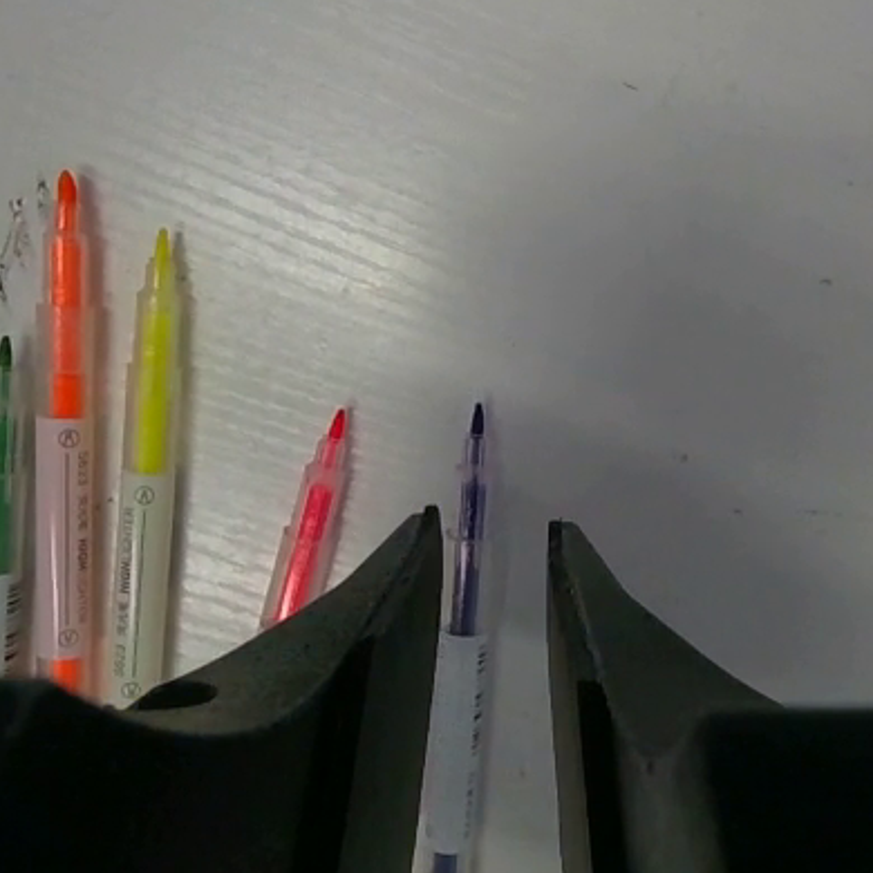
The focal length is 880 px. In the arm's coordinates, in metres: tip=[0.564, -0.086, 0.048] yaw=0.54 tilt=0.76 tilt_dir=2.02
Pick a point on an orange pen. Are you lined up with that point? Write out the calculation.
Orange pen: at (63, 428)
Spot straight below the gripper: (490, 504)
Error right in the picture ≈ -0.081 m
Error up in the picture ≈ 0.016 m
Picture right, in the arm's axes = (cos(yaw), sin(yaw)) = (cos(0.54), sin(0.54)) = (0.858, 0.514)
Picture up, in the arm's axes = (-sin(yaw), cos(yaw)) = (-0.514, 0.858)
Move = error right × picture right + error up × picture up = -0.081 × (0.858, 0.514) + 0.016 × (-0.514, 0.858) = (-0.078, -0.028) m
Target = tip + move = (0.564, -0.086) + (-0.078, -0.028) = (0.486, -0.114) m
Distance to move = √((-0.078)² + (-0.028)²) = 0.083 m
Lined up (within 0.02 m)? 0.083 ≥ 0.02, so no
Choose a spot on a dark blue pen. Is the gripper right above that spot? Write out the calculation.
Dark blue pen: at (464, 562)
Spot straight below the gripper: (490, 504)
Error right in the picture ≈ -0.006 m
Error up in the picture ≈ -0.012 m
Picture right, in the arm's axes = (cos(yaw), sin(yaw)) = (cos(0.54), sin(0.54)) = (0.858, 0.514)
Picture up, in the arm's axes = (-sin(yaw), cos(yaw)) = (-0.514, 0.858)
Move = error right × picture right + error up × picture up = -0.006 × (0.858, 0.514) + (-0.012) × (-0.514, 0.858) = (0.001, -0.013) m
Target = tip + move = (0.564, -0.086) + (0.001, -0.013) = (0.565, -0.099) m
Distance to move = √(0.001² + (-0.013)²) = 0.013 m
Lined up (within 0.02 m)? 0.013 < 0.02, so yes
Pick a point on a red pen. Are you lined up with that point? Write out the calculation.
Red pen: at (310, 529)
Spot straight below the gripper: (490, 504)
Error right in the picture ≈ -0.036 m
Error up in the picture ≈ -0.004 m
Picture right, in the arm's axes = (cos(yaw), sin(yaw)) = (cos(0.54), sin(0.54)) = (0.858, 0.514)
Picture up, in the arm's axes = (-sin(yaw), cos(yaw)) = (-0.514, 0.858)
Move = error right × picture right + error up × picture up = -0.036 × (0.858, 0.514) + (-0.004) × (-0.514, 0.858) = (-0.029, -0.022) m
Target = tip + move = (0.564, -0.086) + (-0.029, -0.022) = (0.535, -0.108) m
Distance to move = √((-0.029)² + (-0.022)²) = 0.036 m
Lined up (within 0.02 m)? 0.036 ≥ 0.02, so no
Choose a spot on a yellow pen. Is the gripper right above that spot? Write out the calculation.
Yellow pen: at (151, 462)
Spot straight below the gripper: (490, 504)
Error right in the picture ≈ -0.066 m
Error up in the picture ≈ 0.009 m
Picture right, in the arm's axes = (cos(yaw), sin(yaw)) = (cos(0.54), sin(0.54)) = (0.858, 0.514)
Picture up, in the arm's axes = (-sin(yaw), cos(yaw)) = (-0.514, 0.858)
Move = error right × picture right + error up × picture up = -0.066 × (0.858, 0.514) + 0.009 × (-0.514, 0.858) = (-0.061, -0.026) m
Target = tip + move = (0.564, -0.086) + (-0.061, -0.026) = (0.503, -0.112) m
Distance to move = √((-0.061)² + (-0.026)²) = 0.066 m
Lined up (within 0.02 m)? 0.066 ≥ 0.02, so no
